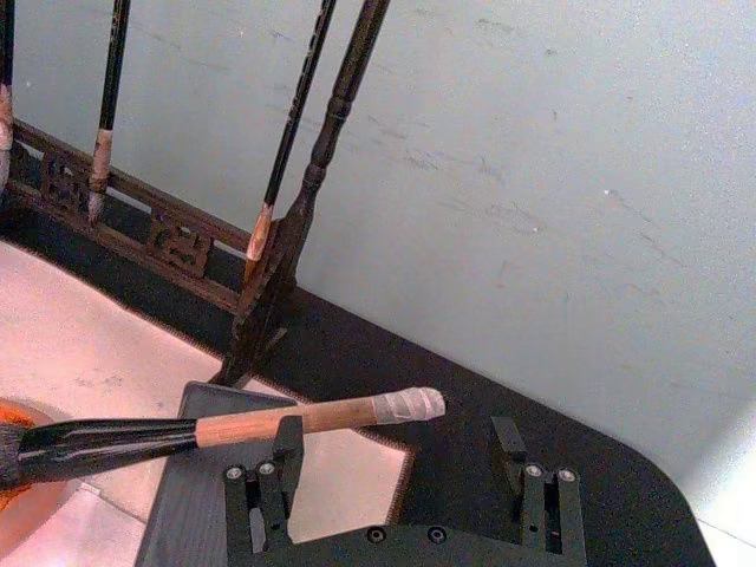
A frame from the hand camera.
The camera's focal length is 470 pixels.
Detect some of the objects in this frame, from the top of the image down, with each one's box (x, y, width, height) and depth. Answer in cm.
wooden brush stand: [0, 0, 389, 385]; 32.1 cm
beige felt mat: [0, 241, 412, 300]; 30.7 cm
dark gray tray: [135, 382, 159, 185]; 19.3 cm
large calligraphy brush: [0, 387, 445, 103]; 19.9 cm

